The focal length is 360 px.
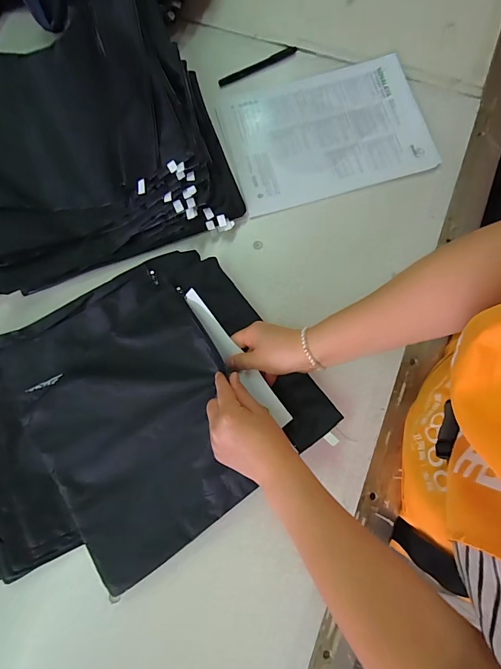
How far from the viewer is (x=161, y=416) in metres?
0.442

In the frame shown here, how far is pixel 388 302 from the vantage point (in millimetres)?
351

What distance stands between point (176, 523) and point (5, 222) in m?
0.460

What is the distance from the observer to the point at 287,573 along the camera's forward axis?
0.427m

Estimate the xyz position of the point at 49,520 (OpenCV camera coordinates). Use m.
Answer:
(-0.246, 0.227, 0.433)

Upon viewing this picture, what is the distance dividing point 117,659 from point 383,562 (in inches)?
13.71

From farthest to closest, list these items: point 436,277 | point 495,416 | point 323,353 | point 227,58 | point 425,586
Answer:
point 227,58 → point 323,353 → point 436,277 → point 425,586 → point 495,416

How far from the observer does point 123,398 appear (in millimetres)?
448

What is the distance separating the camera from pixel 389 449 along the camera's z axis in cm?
45.9

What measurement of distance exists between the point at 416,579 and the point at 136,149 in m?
0.547

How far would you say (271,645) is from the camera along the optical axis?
1.359 ft

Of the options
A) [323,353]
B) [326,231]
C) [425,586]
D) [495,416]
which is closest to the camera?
[495,416]

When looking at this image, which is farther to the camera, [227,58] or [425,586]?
[227,58]

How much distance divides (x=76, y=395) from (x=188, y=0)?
64.1 cm

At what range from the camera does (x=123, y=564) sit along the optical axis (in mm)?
412

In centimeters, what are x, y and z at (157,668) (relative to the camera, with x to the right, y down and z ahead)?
(-10.9, 38.9, 41.1)

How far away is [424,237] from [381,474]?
32.7cm

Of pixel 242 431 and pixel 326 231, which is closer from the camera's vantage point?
pixel 242 431

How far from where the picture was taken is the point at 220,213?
0.511 meters

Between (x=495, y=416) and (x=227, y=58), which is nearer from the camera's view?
(x=495, y=416)

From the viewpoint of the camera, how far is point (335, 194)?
1.778ft

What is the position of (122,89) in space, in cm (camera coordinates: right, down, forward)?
(-16.3, -31.0, 46.6)

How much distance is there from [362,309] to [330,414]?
0.434 ft
